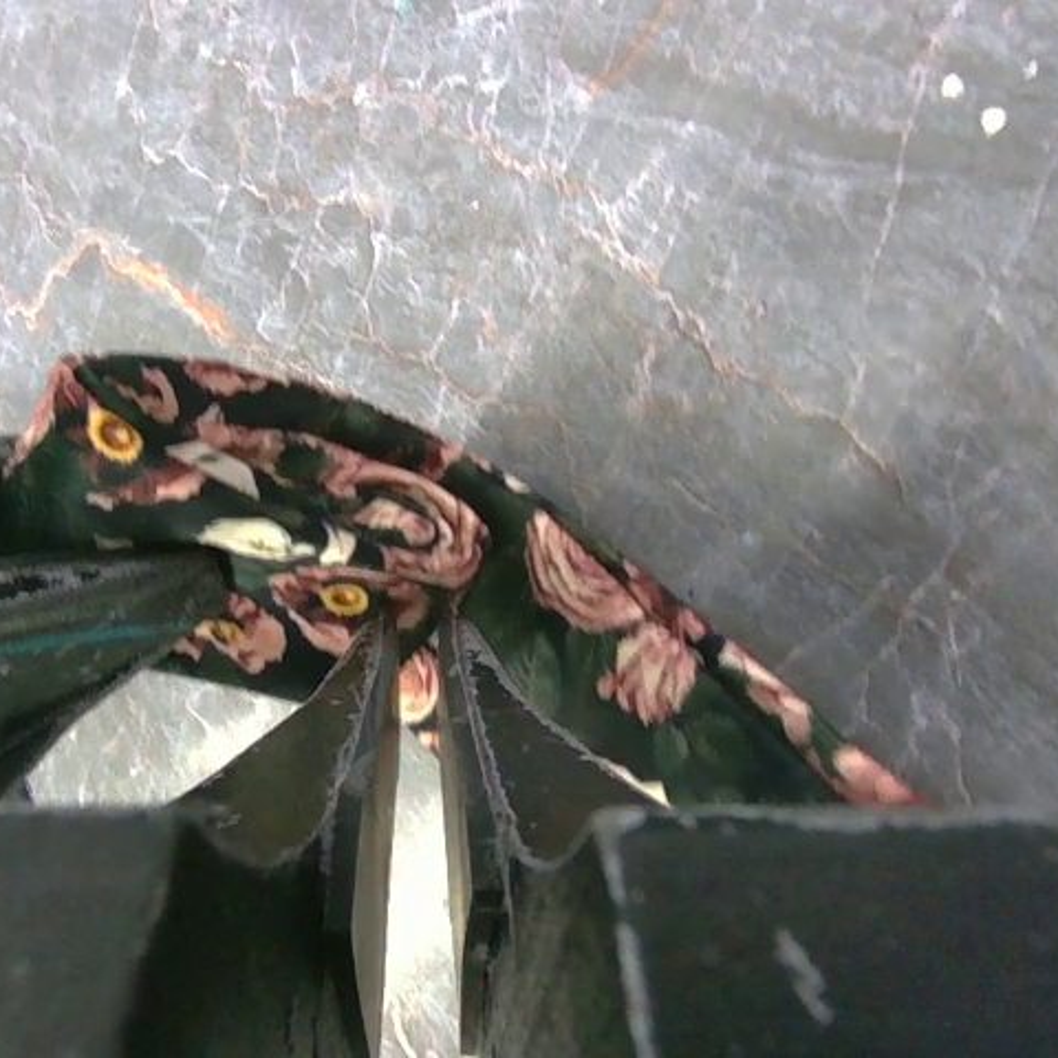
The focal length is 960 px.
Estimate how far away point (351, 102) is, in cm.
19.8
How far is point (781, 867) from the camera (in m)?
0.03
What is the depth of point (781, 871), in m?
0.03
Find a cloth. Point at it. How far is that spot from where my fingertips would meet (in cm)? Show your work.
Where the fingertips would meet: at (417, 639), depth ≈ 15.0 cm
Cloth: at (188, 452), depth ≈ 11.8 cm
Forward = object depth − fingertip depth = 11.8 − 15.0 = -3.2 cm
Right of the fingertips ≈ -2.8 cm
Down from the fingertips ≈ -2.7 cm
Distance = √(forward² + right² + down²) = √((-3.2)² + (-2.8)² + (-2.7)²) = 5.0 cm
